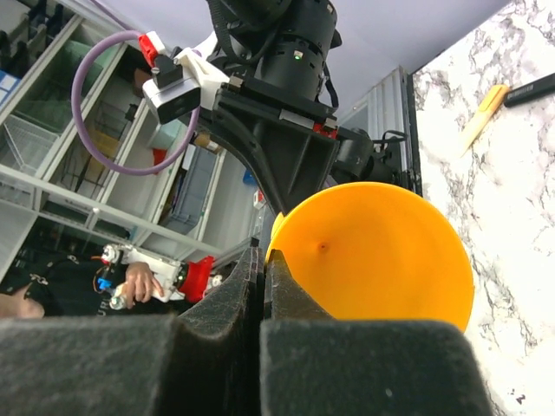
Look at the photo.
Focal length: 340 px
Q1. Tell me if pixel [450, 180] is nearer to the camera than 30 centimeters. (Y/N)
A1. N.

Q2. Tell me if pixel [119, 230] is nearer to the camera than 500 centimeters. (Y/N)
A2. Y.

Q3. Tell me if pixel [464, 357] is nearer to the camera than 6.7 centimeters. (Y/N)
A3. Y.

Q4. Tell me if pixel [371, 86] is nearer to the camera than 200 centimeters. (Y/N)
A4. Y.

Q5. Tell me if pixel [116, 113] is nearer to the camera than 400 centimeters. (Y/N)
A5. Y.

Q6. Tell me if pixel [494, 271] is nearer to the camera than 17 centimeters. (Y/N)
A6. N.

